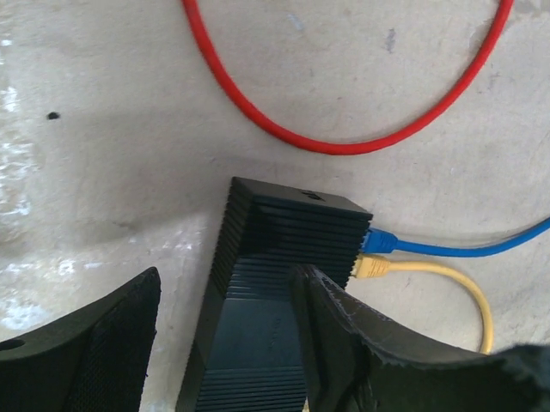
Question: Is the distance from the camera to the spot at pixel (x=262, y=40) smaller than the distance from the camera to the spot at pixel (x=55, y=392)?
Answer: no

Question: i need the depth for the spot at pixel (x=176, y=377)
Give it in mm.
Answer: about 199 millimetres

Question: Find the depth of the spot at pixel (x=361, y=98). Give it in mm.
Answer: about 191 millimetres

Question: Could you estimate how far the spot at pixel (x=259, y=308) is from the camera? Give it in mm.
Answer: about 174 millimetres

